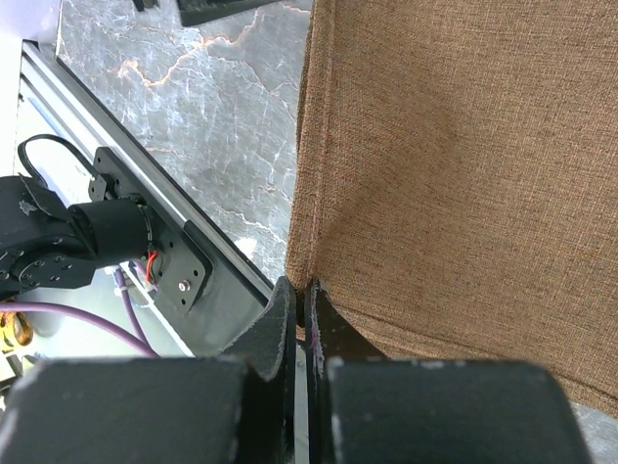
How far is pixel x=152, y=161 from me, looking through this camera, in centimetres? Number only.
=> 37.3
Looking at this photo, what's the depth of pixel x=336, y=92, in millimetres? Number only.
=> 173
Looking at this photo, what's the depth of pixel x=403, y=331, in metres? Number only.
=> 0.197
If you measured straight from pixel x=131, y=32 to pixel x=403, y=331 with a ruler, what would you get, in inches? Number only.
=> 14.1
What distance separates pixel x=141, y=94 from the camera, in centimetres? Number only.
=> 36.4
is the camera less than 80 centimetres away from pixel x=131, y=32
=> yes
